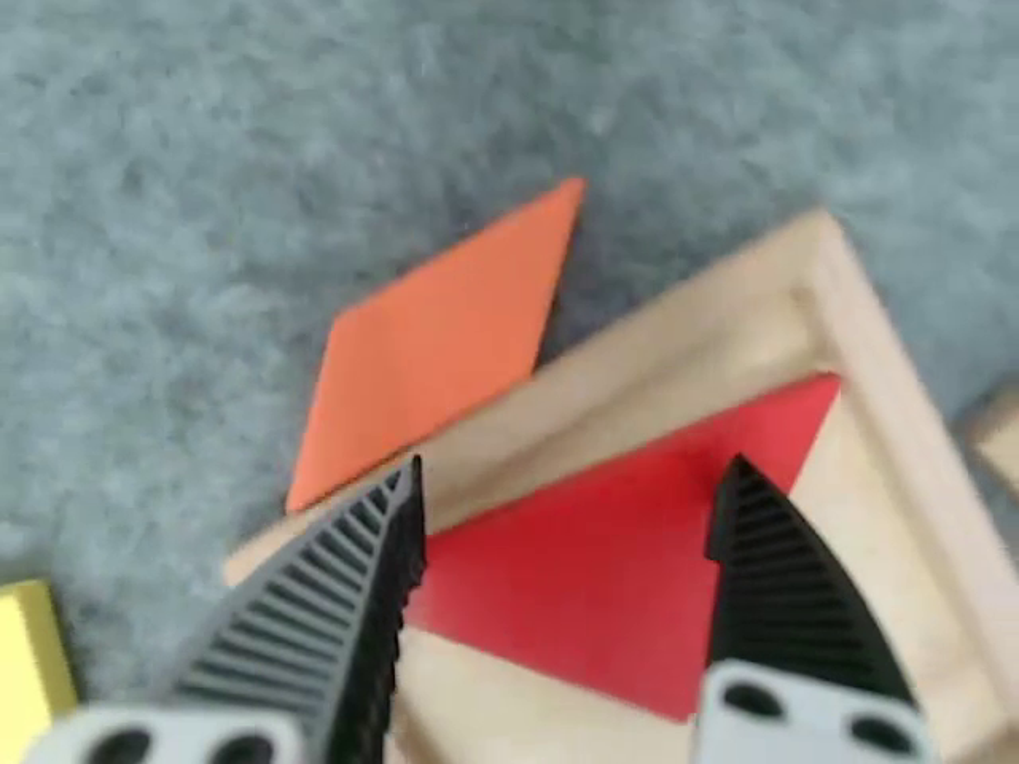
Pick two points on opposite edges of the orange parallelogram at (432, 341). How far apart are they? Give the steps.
Real size ≈ 2.5 cm
Opposite edges: (397, 280), (471, 408)
Size in the image = sqrt((471 - 397)^2 + (408 - 280)^2) = 148 px
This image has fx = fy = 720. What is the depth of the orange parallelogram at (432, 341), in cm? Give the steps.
Distance from the camera = focal length * real size / size in the image = 720 * 2.5 / 148 = 12.2 cm
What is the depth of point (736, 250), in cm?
11.7
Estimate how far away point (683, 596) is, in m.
0.13
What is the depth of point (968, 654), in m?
0.12
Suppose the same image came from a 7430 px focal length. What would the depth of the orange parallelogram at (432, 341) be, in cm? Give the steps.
Distance from the camera = focal length * real size / size in the image = 7430 * 2.5 / 148 = 125.5 cm
